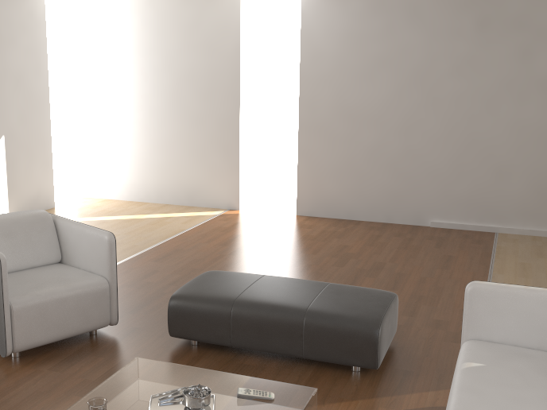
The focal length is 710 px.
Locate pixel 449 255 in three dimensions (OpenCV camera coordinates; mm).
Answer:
(1597, 460, 6490)

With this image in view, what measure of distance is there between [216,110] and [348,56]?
5.42ft

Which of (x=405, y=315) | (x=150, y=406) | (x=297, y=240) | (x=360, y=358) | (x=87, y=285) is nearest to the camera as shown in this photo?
(x=150, y=406)

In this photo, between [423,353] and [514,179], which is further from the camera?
[514,179]

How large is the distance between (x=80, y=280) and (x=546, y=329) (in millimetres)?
2621

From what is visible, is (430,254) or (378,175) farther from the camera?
(378,175)

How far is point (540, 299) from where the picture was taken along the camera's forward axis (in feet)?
11.0

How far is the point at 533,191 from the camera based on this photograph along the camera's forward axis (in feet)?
23.8

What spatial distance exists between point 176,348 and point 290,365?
28.2 inches

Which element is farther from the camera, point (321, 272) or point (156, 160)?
point (156, 160)

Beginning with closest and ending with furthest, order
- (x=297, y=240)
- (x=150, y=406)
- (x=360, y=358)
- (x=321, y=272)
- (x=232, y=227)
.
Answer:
(x=150, y=406), (x=360, y=358), (x=321, y=272), (x=297, y=240), (x=232, y=227)

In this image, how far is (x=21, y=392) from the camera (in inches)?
142

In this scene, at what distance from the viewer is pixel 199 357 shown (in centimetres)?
412

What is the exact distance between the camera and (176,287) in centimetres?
540

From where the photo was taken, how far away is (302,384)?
3.80 metres

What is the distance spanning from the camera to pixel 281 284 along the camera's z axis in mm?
4367

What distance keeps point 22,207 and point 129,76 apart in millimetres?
2040

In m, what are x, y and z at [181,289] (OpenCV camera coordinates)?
(-0.56, 0.52, 4.29)

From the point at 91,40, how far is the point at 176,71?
4.01ft

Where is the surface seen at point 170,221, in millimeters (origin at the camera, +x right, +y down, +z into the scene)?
(-1130, 179, 7685)

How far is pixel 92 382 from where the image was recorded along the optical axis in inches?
148

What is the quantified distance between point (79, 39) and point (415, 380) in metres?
6.43

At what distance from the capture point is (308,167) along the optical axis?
7967 mm
